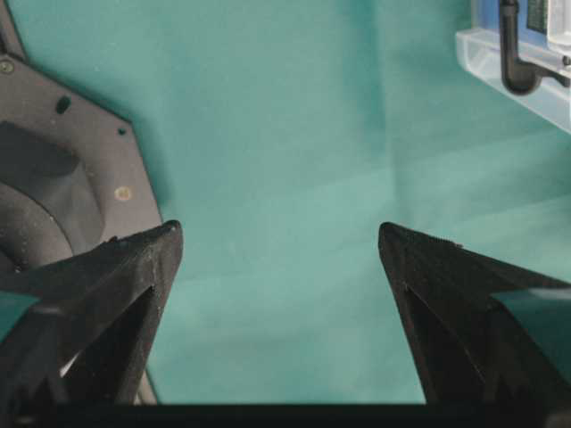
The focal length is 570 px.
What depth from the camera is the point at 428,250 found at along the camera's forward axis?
0.128m

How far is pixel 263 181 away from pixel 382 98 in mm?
109

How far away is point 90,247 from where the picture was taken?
41.5 cm

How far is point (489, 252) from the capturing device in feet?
1.629

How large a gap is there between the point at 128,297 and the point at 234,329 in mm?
380

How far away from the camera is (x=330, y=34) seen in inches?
15.64

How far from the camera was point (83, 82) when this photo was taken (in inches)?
15.36

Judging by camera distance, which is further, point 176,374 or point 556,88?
point 176,374

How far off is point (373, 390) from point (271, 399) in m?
0.099

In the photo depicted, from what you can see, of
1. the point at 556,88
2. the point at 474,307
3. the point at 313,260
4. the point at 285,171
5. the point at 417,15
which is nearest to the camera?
the point at 474,307

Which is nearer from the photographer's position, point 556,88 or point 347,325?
point 556,88

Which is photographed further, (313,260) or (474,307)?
(313,260)

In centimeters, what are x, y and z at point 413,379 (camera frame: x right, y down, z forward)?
(13.3, 16.4, 54.9)

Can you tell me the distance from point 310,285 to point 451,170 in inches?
5.91

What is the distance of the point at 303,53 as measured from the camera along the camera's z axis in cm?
40.0

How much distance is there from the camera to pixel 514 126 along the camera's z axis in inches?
17.61

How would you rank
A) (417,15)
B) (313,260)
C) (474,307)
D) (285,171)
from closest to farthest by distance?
1. (474,307)
2. (417,15)
3. (285,171)
4. (313,260)

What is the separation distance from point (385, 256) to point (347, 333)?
1.219ft

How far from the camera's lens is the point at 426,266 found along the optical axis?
0.399 ft

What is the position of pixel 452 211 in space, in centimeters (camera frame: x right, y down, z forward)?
(14.7, 0.2, 47.3)

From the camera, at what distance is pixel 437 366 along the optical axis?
0.128 meters

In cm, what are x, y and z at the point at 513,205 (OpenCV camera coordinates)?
(20.0, -0.4, 47.9)

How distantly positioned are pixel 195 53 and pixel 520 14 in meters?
0.206
